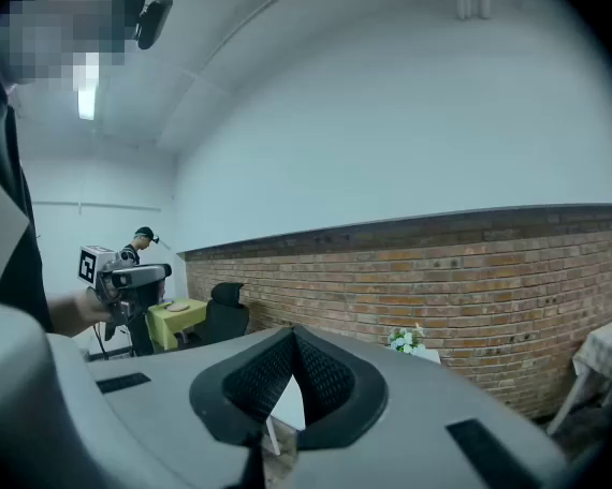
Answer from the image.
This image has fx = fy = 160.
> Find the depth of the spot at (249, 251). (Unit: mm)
1353
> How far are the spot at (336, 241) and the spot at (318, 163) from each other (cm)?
46.0
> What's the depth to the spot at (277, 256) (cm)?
119.1
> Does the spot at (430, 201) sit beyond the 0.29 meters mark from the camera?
yep
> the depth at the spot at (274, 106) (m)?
1.022
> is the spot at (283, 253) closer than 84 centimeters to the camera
nope
